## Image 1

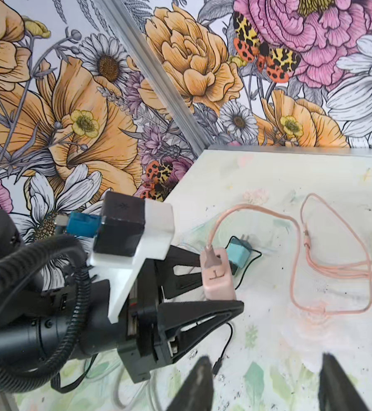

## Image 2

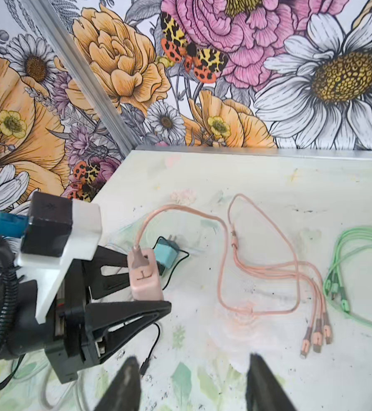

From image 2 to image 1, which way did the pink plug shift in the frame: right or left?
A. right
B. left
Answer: A. right
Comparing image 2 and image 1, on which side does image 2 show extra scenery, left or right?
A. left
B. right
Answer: B. right
